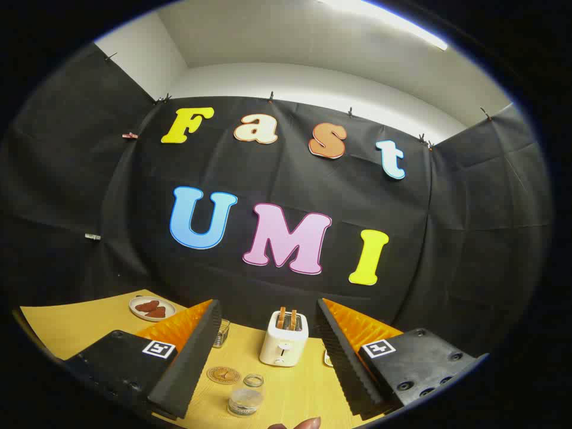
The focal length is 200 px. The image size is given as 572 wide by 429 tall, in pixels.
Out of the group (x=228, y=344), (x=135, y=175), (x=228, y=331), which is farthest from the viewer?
(x=135, y=175)

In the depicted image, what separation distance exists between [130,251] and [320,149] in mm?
1174

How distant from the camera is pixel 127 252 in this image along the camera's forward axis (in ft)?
2.52

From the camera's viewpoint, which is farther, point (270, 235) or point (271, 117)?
point (271, 117)

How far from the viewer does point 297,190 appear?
866 millimetres

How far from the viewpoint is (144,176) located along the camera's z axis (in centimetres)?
84.4

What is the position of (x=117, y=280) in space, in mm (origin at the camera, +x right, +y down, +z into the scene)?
(-937, 416, 727)

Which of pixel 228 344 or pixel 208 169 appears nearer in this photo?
pixel 228 344

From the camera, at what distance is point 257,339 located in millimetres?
569

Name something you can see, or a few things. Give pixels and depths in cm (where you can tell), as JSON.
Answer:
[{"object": "white toaster", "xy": [283, 345], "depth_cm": 40.3}, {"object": "round coaster", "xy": [223, 375]}, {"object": "small glass jar", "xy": [246, 399]}, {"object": "wooden table", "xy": [63, 330]}]

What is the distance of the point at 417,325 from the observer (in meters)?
0.71

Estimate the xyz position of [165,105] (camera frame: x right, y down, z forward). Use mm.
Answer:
(-831, -915, 978)

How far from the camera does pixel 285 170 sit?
0.89m

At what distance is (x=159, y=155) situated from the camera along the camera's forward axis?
0.88 metres

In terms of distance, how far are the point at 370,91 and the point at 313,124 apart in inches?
30.27

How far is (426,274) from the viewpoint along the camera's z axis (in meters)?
0.79

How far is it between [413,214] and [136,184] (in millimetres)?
1505

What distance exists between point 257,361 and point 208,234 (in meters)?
0.61
